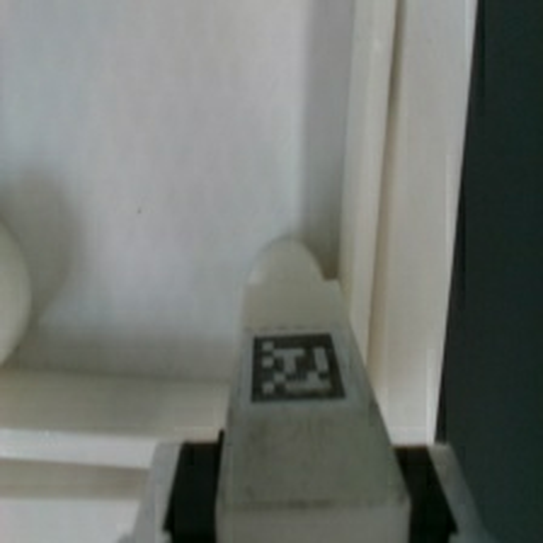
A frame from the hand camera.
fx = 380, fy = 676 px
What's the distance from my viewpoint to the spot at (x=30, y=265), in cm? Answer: I'd say 14.7 centimeters.
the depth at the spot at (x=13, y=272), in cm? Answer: About 14.1 centimeters from the camera.
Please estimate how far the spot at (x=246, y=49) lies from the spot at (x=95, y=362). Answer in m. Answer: About 0.091 meters apart.
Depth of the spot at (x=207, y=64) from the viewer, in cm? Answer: Estimated at 13.7 centimeters.
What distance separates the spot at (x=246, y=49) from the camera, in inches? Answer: The depth is 5.4 inches.
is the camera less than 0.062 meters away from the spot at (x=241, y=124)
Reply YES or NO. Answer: NO
